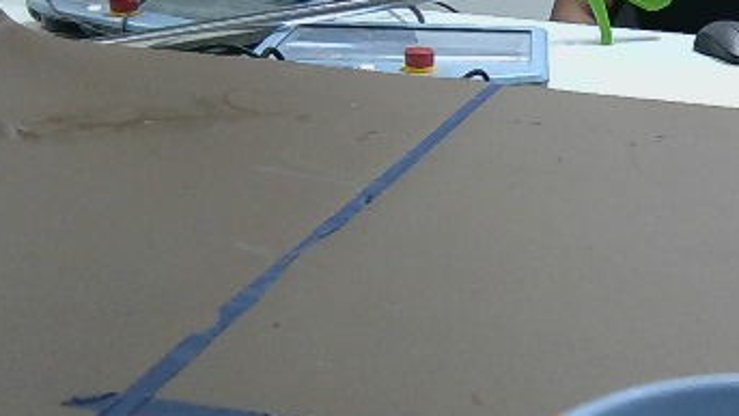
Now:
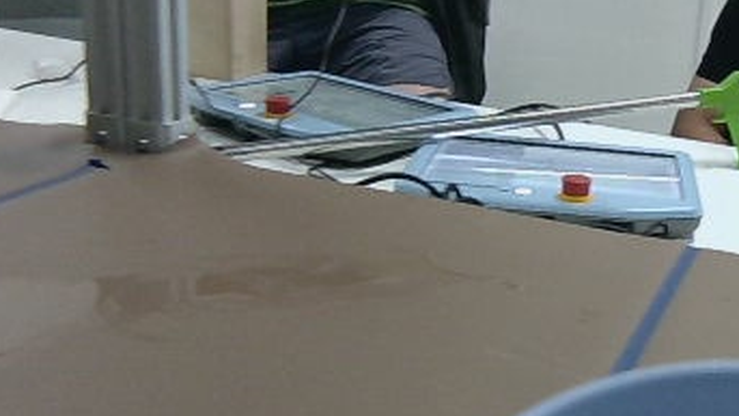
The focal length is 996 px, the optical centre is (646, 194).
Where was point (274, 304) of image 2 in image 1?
[55, 142]
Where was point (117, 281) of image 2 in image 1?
out of view
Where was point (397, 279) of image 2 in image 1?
[187, 119]
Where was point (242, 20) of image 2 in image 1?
out of view
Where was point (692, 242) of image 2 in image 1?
hidden
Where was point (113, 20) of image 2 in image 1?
out of view
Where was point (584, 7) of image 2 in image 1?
out of view
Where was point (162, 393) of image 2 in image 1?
out of view
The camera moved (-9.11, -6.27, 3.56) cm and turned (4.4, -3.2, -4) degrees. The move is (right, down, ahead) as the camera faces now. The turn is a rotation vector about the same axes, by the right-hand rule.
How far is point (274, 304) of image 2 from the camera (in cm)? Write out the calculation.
Match in image 1: (55, 142)
Lens distortion: small
Corrected for the turn = (55, 142) rotated by (-4.4, 3.2, 4) degrees = (131, 181)
Parallax in x = 131 - 274 = -143 px
Pixels from centre = 131 - 646 = -515 px
Depth = (focal length × move right - pixels from centre × move ahead) / parallax = (996 × (-9.11) - (-515) × 3.56) / (-143) = (-9073.56 - (-1833.4)) / (-143) = -7240.16 / (-143) = 50.6 cm
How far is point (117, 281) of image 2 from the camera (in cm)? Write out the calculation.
Match in image 1: out of view, so can't triangulate
Depth ≈ 50.8 cm
